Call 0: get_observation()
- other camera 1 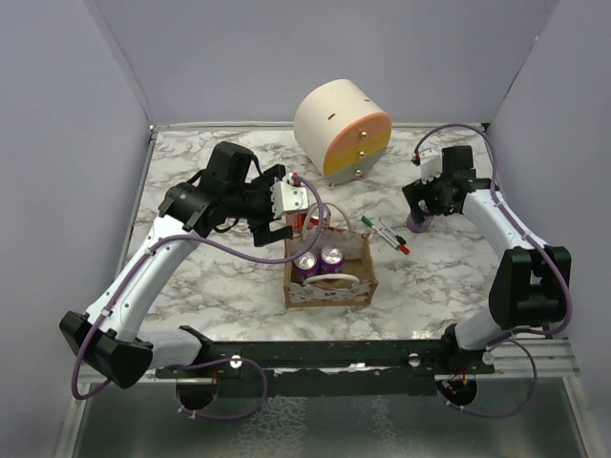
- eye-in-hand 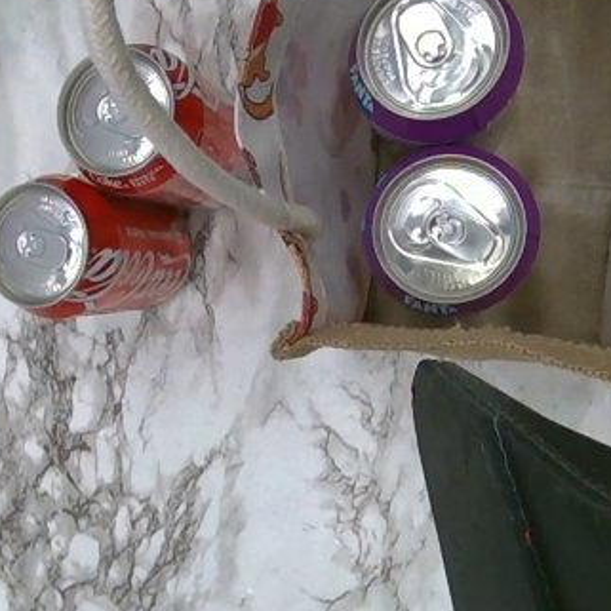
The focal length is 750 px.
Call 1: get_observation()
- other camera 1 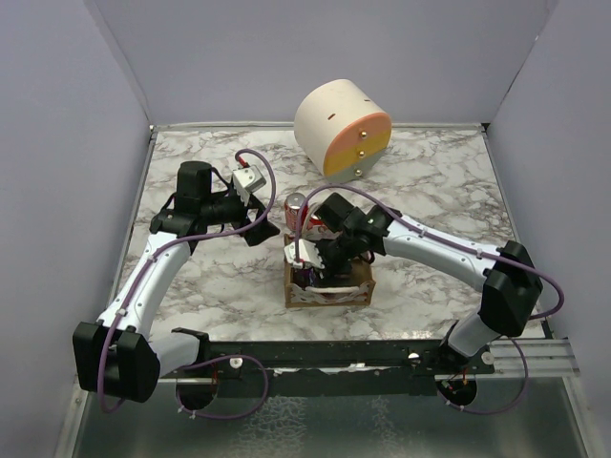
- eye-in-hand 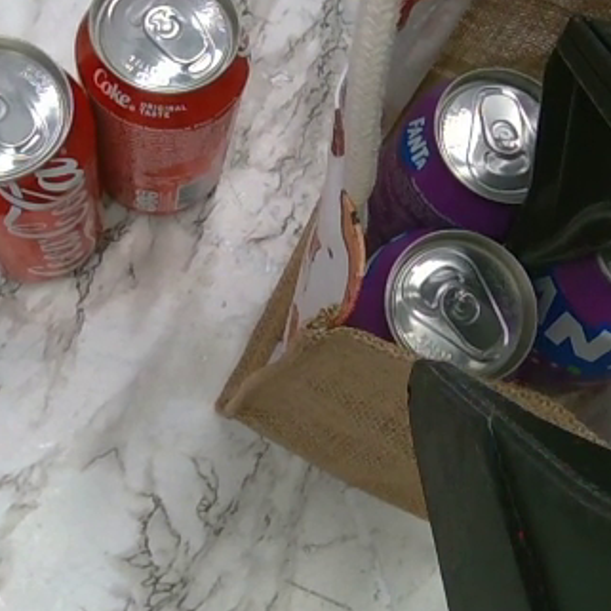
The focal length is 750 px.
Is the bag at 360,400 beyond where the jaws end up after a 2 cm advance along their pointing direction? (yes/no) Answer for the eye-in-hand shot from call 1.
Yes.
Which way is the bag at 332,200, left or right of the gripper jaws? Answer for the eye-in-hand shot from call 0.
Right.
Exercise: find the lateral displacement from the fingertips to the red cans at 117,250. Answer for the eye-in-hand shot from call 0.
Left 4.2 cm.
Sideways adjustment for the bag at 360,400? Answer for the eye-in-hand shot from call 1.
Right 4.9 cm.
